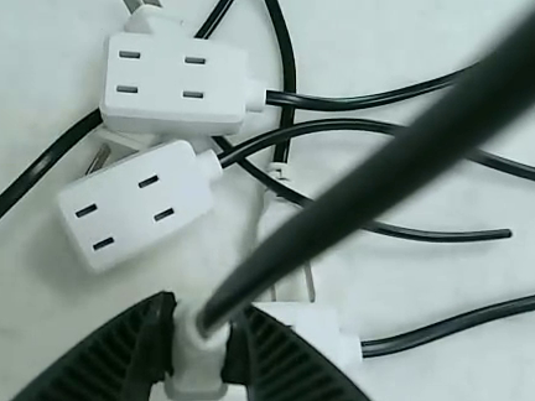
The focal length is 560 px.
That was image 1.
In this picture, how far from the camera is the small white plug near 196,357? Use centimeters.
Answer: 12.2
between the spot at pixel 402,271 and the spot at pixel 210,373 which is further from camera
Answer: spot at pixel 402,271
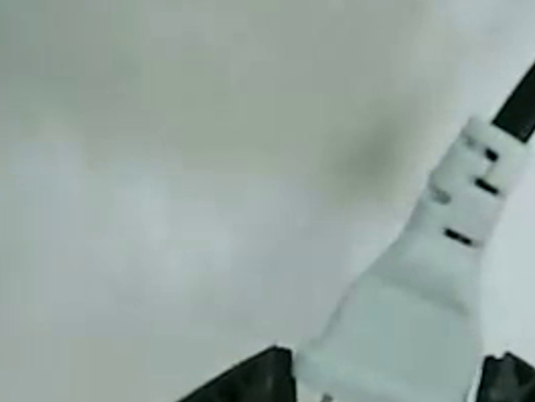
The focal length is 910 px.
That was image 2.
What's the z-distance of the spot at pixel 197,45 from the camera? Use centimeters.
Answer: 14.2
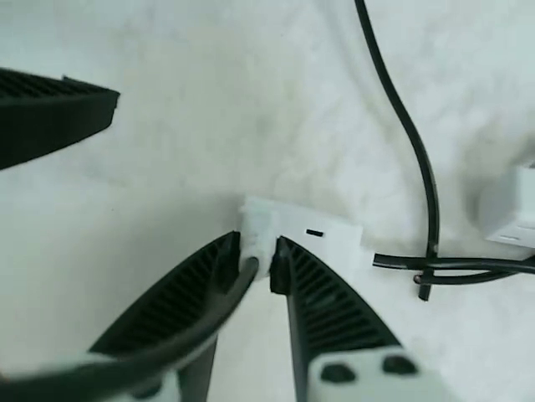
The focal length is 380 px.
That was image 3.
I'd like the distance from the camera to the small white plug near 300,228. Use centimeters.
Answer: 15.7
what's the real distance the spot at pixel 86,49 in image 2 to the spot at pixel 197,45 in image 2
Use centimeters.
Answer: 1.7
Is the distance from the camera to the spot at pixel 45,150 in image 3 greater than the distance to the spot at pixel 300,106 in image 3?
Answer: No
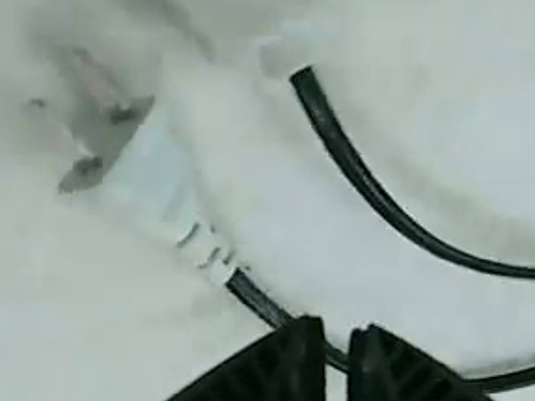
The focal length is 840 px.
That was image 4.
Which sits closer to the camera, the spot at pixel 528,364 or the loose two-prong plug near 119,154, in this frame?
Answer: loose two-prong plug near 119,154
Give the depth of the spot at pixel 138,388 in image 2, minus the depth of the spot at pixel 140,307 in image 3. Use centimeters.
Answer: 7.9
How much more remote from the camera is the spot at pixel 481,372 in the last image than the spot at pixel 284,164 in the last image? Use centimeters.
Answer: 2.9
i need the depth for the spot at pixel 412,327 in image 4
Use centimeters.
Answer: 20.2
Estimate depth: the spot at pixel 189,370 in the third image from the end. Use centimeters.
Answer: 17.0
